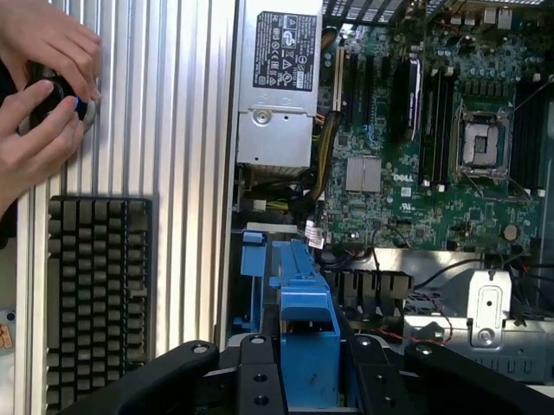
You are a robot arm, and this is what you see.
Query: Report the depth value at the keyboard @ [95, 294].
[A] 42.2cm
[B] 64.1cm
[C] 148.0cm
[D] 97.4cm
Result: A
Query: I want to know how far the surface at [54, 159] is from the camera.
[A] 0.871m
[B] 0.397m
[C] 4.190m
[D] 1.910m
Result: B
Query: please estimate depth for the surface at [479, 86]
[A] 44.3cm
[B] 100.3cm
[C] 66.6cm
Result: A
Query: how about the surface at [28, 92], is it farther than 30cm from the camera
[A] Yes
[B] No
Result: A
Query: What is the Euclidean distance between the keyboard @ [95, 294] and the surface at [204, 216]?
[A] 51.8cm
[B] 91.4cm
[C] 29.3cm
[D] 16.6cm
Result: D
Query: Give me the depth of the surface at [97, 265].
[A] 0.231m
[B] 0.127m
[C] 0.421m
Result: C
